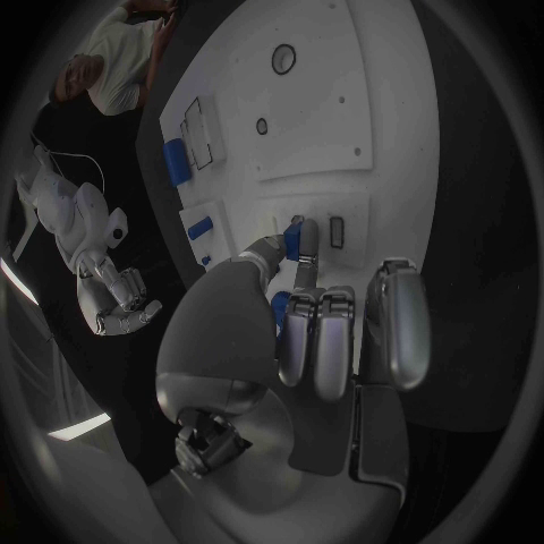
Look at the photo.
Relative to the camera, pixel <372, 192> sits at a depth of 3.8 in.
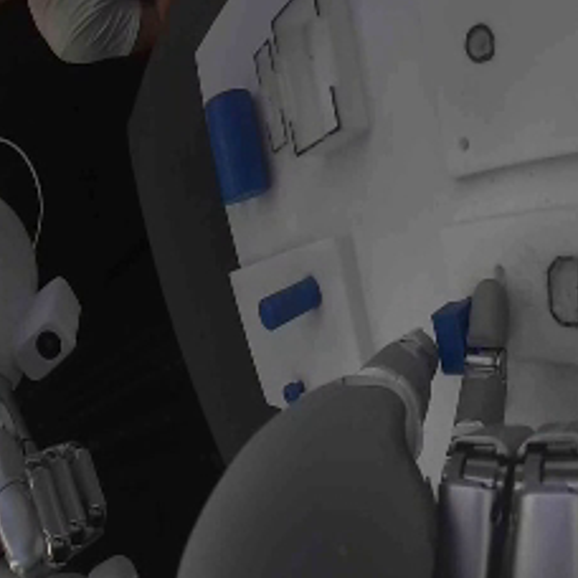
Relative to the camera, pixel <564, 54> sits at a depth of 3.3 in.
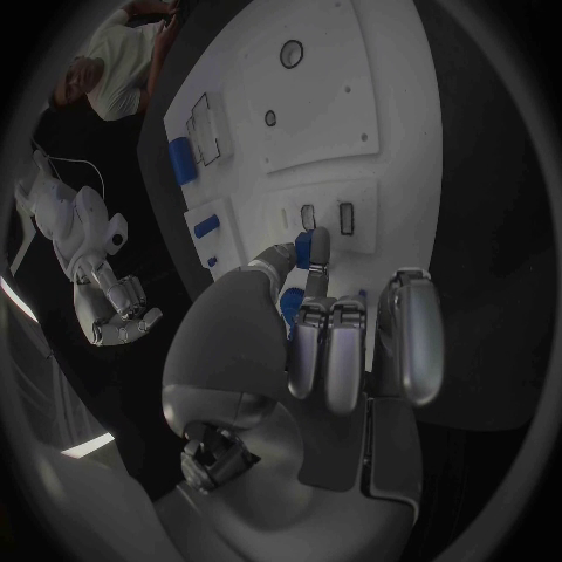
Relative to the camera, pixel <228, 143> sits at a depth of 5.9 in.
